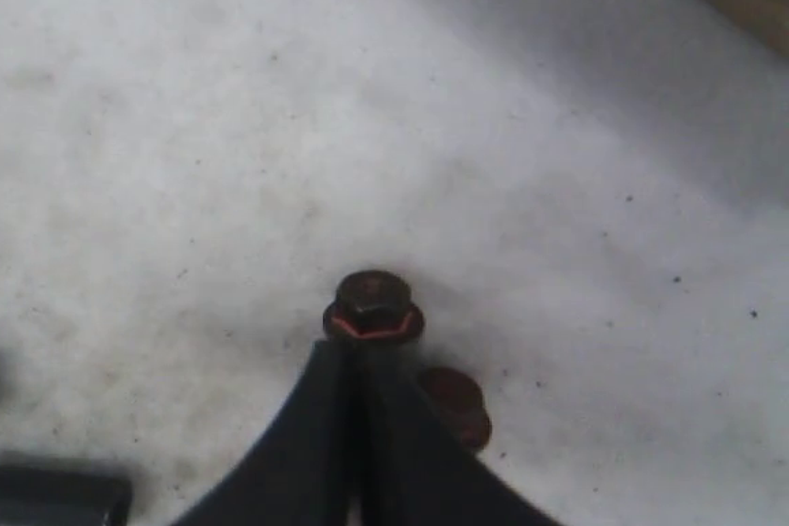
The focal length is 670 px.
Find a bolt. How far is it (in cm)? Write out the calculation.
Location: (374, 307)
Edges: (333, 301), (421, 312)
Span in pixels = √((421 - 333)² + (312 - 301)²) = 89 px
Actual span ≈ 1.9 cm
Depth = focal length · actual span / span in pixels = 670 · 1.9 / 89 = 14.3 cm
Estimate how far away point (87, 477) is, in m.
0.159
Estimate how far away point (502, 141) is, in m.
0.135
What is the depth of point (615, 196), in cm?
13.9
